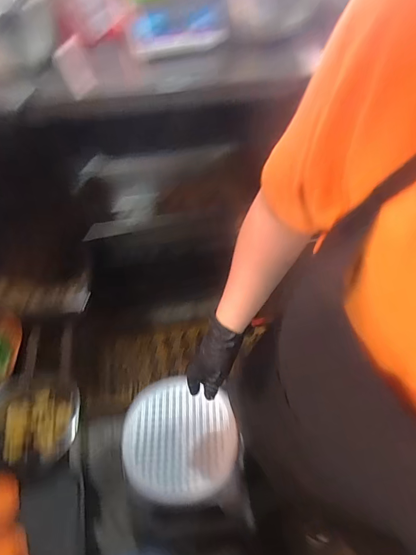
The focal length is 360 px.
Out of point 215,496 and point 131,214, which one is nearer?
point 215,496

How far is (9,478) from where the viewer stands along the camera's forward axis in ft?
2.383

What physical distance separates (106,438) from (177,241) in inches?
31.44

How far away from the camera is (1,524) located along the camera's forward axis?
25.91 inches

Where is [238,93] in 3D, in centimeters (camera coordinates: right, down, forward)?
(6.9, -37.6, 79.3)

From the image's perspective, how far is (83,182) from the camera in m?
1.268

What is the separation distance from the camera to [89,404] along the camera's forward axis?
123.2 cm

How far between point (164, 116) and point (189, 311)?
0.817 metres

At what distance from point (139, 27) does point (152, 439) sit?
3.181ft

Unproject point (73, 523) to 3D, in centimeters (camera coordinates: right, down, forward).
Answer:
(-30.7, 56.9, 77.6)

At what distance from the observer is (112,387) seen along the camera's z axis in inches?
50.69

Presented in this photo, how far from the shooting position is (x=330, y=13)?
2.956ft

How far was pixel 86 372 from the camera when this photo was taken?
4.180 ft

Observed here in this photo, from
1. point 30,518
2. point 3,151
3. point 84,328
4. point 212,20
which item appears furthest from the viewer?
point 84,328

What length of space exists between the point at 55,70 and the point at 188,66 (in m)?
0.318

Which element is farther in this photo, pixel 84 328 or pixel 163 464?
pixel 84 328

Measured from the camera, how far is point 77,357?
4.207 ft

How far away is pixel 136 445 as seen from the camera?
805 mm

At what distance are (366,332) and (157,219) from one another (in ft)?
2.995

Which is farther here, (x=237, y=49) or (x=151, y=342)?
(x=151, y=342)

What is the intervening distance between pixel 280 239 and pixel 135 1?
0.747 metres

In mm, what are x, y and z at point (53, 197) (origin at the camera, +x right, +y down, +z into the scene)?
(-460, -226, 1132)

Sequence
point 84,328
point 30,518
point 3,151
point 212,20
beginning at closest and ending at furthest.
point 30,518
point 212,20
point 3,151
point 84,328
